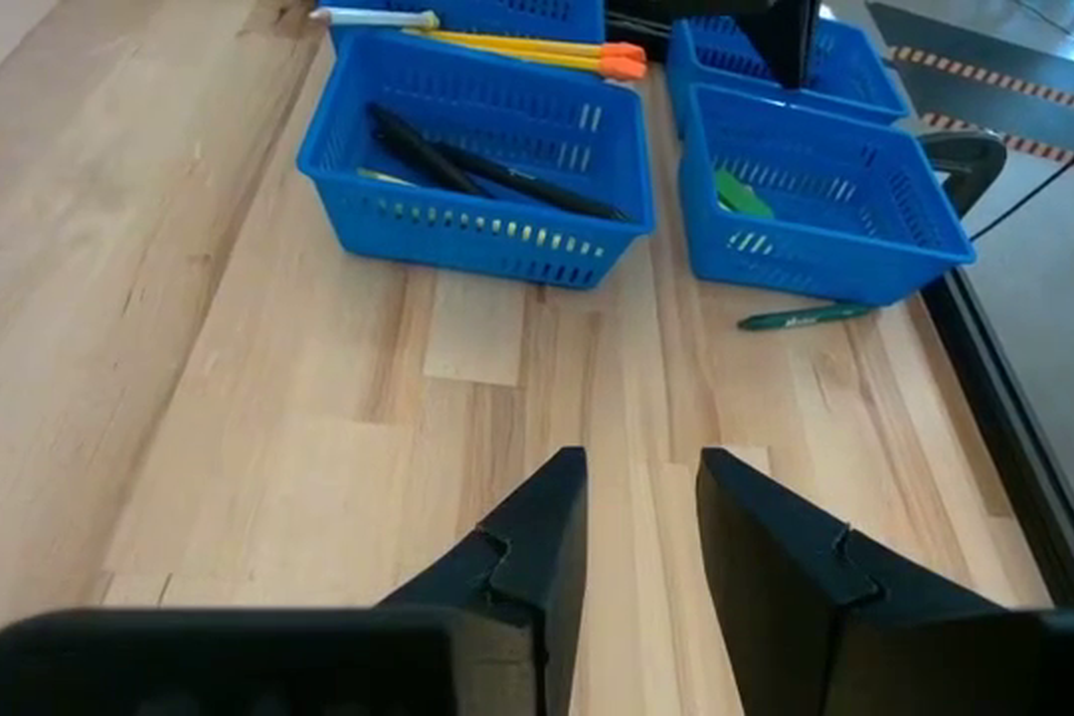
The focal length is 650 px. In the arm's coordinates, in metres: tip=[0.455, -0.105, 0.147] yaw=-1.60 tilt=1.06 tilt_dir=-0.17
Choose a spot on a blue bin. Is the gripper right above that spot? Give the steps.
Blue bin: pixel (860, 239)
Spot straight below the gripper: (510, 681)
Offset right in the image ≈ 0.151 m
Offset up in the image ≈ 0.197 m
Image right, in the arm's axes = (cos(yaw), sin(yaw)) = (cos(-1.60), sin(-1.60)) = (-0.029, -1.000)
Image up, in the arm's axes = (-sin(yaw), cos(yaw)) = (1.000, -0.029)
Move = offset right * image right + offset up * image up = 0.151 * (-0.029, -1.000) + 0.197 * (1.000, -0.029) = (0.193, -0.157) m
Goal = tip + move = (0.455, -0.105) + (0.193, -0.157) = (0.648, -0.262) m
Distance to move = sqrt(0.193^2 + (-0.157)^2) = 0.249 m
Lined up (within 0.02 m)? 0.249 >= 0.02, so no
